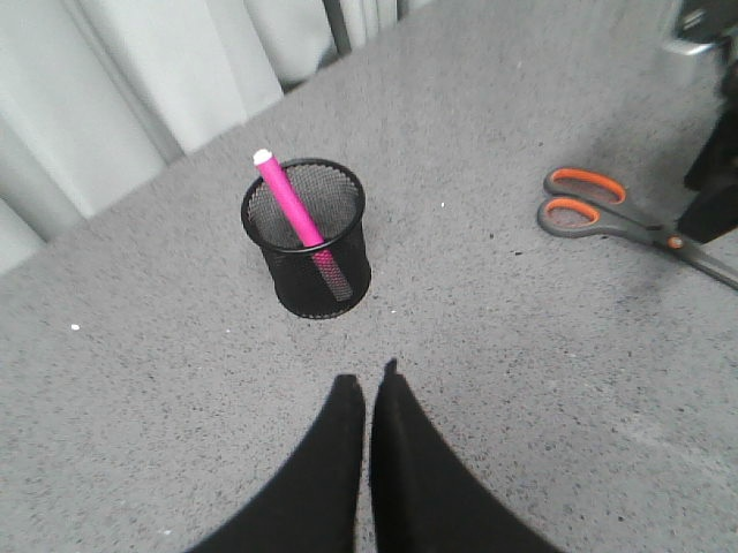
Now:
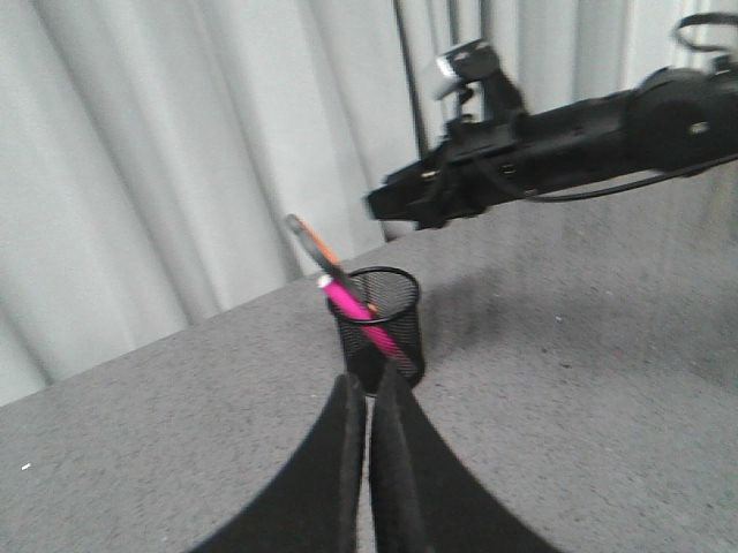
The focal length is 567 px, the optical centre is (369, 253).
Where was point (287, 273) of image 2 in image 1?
[161, 153]
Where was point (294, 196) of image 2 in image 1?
[148, 54]
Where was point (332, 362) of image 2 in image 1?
[244, 280]
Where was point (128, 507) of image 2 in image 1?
[22, 516]
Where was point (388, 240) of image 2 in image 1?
[285, 90]
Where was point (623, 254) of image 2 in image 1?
[566, 90]
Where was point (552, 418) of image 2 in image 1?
[509, 324]
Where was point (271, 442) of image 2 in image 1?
[186, 402]
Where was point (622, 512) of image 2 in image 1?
[594, 432]
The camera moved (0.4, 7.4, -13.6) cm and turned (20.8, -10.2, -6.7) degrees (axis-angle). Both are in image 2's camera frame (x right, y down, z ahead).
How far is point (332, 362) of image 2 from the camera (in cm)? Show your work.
Same point in image 1: (244, 280)
Lens distortion: small
Without the rotation = (244, 280) rotated by (-20.8, 10.2, 6.7) degrees = (327, 486)
Parallax in y = 486 − 362 = 124 px
Pixels from centre = 486 − 253 = 233 px
Depth = (focal length × move down − pixels from centre × move ahead) / parallax = (567 × 7.4 − 233 × (-13.6)) / 124 = (4195.8 − (-3168.8)) / 124 = 7364.6 / 124 = 59.4 cm
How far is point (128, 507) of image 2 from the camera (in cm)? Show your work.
Same point in image 1: (22, 516)
Lens distortion: small
Without the rotation = (22, 516) rotated by (-20.8, 10.2, 6.7) degrees = (38, 732)
Parallax in y = 732 − 507 = 225 px
Pixels from centre = 732 − 253 = 479 px
Depth = (focal length × move down − pixels from centre × move ahead) / parallax = (567 × 7.4 − 479 × (-13.6)) / 225 = (4195.8 − (-6514.4)) / 225 = 10710.2 / 225 = 47.6 cm
